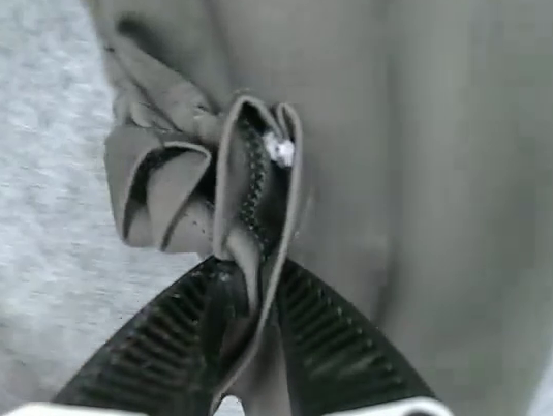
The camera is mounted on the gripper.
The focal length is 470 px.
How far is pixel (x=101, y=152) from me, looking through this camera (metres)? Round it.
0.16 m
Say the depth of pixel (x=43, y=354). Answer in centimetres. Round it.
22 cm
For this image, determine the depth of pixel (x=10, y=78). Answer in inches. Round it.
6 in
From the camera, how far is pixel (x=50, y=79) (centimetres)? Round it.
15 cm
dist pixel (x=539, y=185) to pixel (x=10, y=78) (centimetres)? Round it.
17 cm
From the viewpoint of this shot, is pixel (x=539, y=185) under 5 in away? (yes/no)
No
